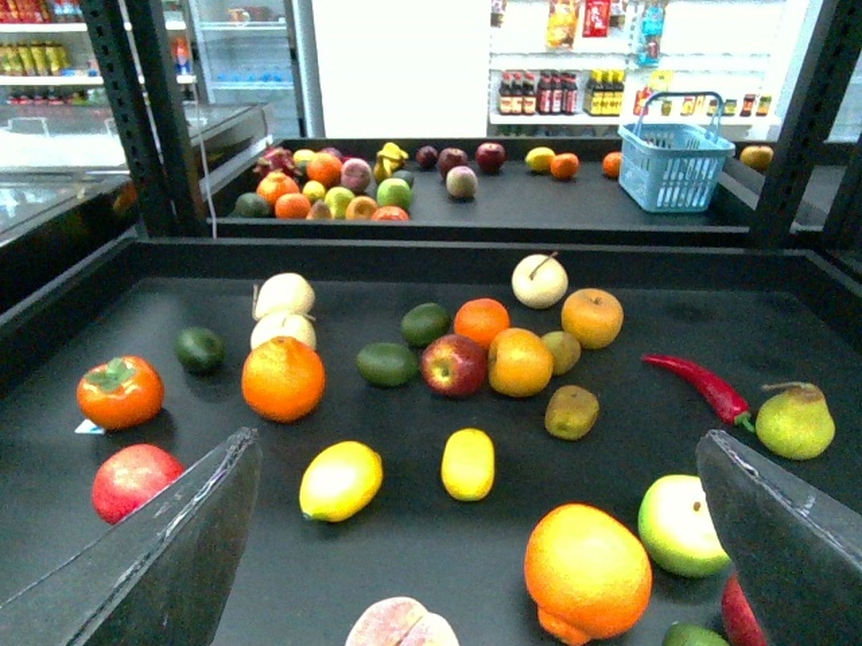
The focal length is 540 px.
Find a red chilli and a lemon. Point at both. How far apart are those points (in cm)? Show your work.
Red chilli: pixel (734, 411), depth: about 67.3 cm
Lemon: pixel (342, 478), depth: about 54.7 cm
Difference across the image: about 47.6 cm
Depth difference = 67.3 - 54.7 = 12.6 cm
Straight-line distance = sqrt(difference across the image^2 + depth difference^2) = sqrt(47.6^2 + 12.6^2) = 49.2 cm
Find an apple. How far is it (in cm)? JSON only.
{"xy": [675, 524], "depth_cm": 49.0}
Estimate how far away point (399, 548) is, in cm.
53.9
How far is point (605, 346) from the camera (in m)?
0.830
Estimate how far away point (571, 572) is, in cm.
43.1
